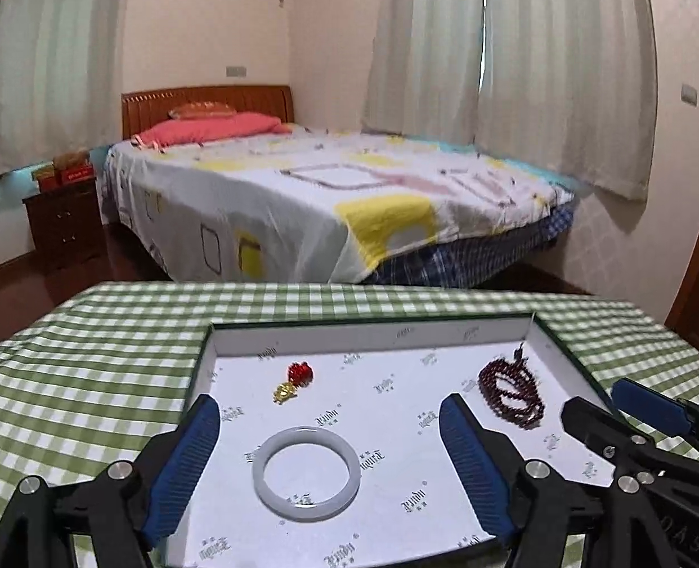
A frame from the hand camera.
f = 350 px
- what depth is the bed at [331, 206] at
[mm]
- 501 millimeters
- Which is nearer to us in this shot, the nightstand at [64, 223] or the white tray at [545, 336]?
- the white tray
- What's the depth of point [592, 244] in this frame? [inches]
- 55.3 inches
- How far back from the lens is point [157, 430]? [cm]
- 21.6 centimeters
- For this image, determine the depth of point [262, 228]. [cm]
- 59.8 centimeters
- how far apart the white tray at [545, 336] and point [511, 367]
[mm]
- 61 millimeters
